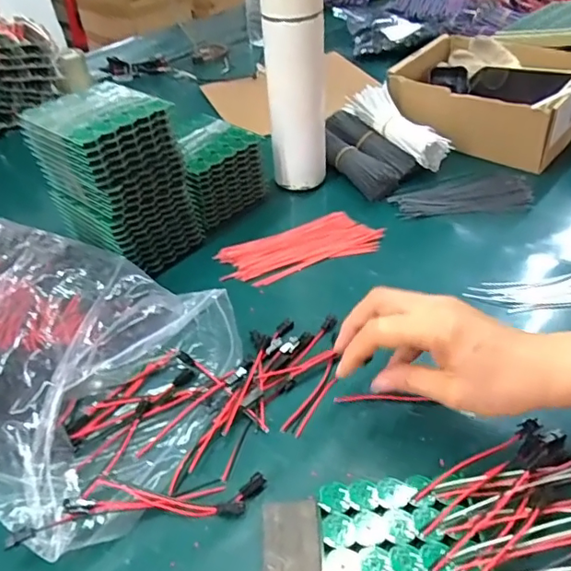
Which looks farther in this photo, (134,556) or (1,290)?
(1,290)

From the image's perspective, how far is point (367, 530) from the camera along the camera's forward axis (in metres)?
0.329

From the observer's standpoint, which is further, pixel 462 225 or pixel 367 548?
pixel 462 225

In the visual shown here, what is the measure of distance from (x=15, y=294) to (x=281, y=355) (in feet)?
0.741

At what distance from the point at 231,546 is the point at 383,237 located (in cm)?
34.4

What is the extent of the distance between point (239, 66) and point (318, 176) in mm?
493

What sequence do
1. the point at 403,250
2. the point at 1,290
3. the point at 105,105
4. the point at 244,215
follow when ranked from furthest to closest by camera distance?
the point at 244,215 > the point at 403,250 > the point at 105,105 > the point at 1,290

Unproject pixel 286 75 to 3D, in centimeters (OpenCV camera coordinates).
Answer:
(0.1, -22.4, 56.9)

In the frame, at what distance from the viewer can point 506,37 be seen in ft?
2.421

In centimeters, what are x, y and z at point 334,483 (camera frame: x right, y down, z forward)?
(3.3, 13.2, 35.5)

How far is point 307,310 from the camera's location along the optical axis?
509 millimetres

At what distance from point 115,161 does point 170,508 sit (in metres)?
0.293

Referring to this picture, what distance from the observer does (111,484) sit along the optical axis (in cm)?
36.3

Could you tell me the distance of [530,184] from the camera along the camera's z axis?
0.622 meters

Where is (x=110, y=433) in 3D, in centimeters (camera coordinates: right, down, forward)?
(-13.2, 11.2, 40.6)

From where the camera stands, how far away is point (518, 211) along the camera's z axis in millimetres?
589

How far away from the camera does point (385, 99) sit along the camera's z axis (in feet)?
2.295

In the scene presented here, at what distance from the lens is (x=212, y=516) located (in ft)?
1.145

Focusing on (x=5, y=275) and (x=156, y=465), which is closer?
(x=156, y=465)

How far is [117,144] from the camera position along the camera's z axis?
46.6 centimetres

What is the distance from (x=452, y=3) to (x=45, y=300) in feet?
3.557

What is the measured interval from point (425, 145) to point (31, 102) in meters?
0.633

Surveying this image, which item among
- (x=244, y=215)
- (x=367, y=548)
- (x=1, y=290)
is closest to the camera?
(x=367, y=548)
